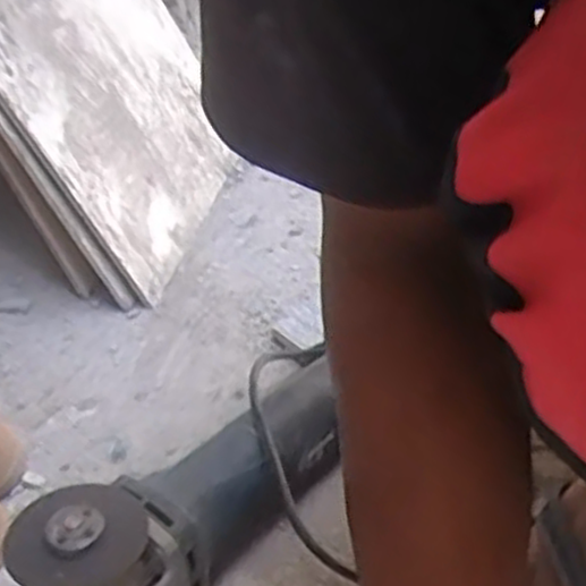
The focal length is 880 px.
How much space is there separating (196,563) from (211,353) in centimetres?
23.8

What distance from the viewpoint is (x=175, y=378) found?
667 millimetres

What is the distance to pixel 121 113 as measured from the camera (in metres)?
0.77

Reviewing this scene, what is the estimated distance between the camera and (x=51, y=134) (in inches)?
26.89

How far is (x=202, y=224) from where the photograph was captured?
0.84 m

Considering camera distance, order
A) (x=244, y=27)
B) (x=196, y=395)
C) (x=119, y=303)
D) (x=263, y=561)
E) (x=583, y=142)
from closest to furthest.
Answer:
(x=583, y=142) → (x=244, y=27) → (x=263, y=561) → (x=196, y=395) → (x=119, y=303)

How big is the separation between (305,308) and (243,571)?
237 mm

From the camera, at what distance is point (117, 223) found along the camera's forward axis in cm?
71.8

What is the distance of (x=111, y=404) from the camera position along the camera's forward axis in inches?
25.50

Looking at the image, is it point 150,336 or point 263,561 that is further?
point 150,336

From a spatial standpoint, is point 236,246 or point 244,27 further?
point 236,246

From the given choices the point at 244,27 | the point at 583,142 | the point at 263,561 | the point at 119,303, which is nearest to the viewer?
the point at 583,142

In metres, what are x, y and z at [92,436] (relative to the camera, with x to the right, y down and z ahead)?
(-0.142, 0.102, 0.619)

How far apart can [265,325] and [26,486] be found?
0.23 m

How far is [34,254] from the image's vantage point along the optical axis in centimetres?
79.6

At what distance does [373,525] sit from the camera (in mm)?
350

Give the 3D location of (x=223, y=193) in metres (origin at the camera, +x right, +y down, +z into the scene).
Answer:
(-0.070, -0.100, 0.886)

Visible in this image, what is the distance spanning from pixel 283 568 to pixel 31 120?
0.38m

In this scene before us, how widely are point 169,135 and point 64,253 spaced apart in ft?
0.58

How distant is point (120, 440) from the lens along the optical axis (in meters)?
0.61

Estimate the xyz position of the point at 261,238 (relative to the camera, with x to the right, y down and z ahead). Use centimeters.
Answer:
(-3.0, -5.1, 82.2)

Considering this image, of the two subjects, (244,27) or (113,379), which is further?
(113,379)

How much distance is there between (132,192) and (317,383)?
276 millimetres
